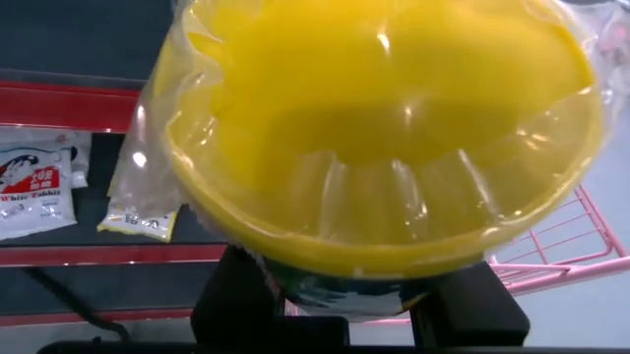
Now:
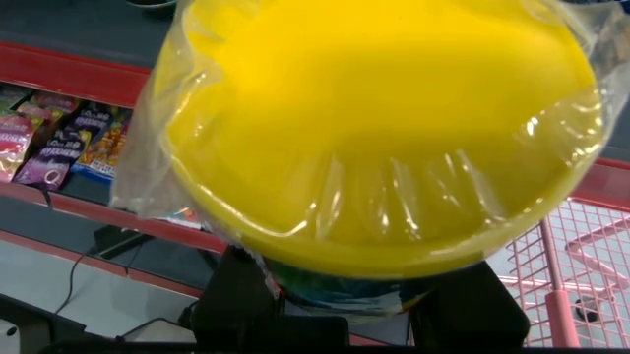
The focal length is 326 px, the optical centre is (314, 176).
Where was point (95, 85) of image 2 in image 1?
out of view
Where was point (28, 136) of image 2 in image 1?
out of view
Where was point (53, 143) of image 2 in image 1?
out of view
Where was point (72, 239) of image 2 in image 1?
out of view
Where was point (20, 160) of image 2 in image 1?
out of view
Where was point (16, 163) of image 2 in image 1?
out of view
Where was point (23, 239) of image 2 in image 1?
out of view
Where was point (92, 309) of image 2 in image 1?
out of view
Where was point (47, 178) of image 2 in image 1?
out of view
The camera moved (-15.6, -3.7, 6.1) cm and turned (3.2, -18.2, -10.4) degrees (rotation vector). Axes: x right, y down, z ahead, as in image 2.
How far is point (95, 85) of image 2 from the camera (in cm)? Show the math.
Match in image 1: out of view, so can't triangulate
Estimated depth ≈ 30.5 cm
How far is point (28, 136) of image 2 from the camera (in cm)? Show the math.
Match in image 1: out of view, so can't triangulate
Estimated depth ≈ 72.5 cm
